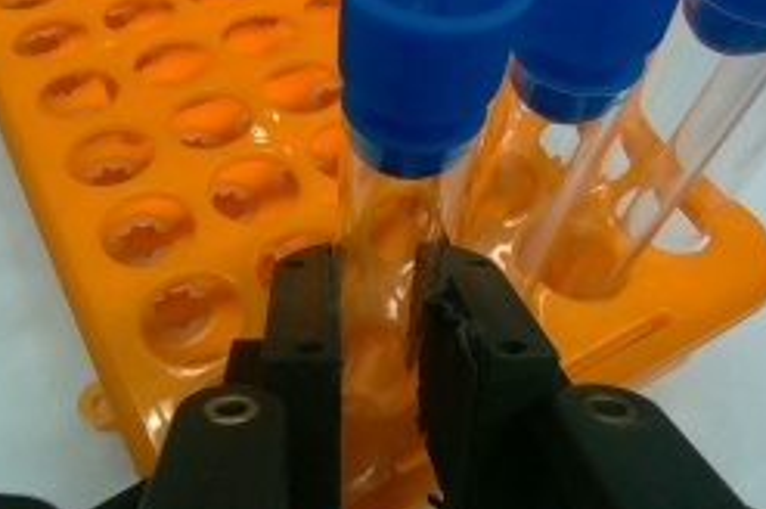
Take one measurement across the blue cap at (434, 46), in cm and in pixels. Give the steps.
Physical size ≈ 1.2 cm
Edges: (339, 46), (510, 46)
Size in pixels = 510 - 339 = 171 px
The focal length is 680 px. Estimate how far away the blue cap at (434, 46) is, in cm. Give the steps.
Depth = focal length · physical size / size in pixels = 680 · 1.2 / 171 = 4.8 cm
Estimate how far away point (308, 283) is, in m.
0.092
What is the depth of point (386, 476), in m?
0.093
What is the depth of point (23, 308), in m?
0.178
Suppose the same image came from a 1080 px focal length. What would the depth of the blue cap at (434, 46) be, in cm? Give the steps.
Depth = focal length · physical size / size in pixels = 1080 · 1.2 / 171 = 7.6 cm
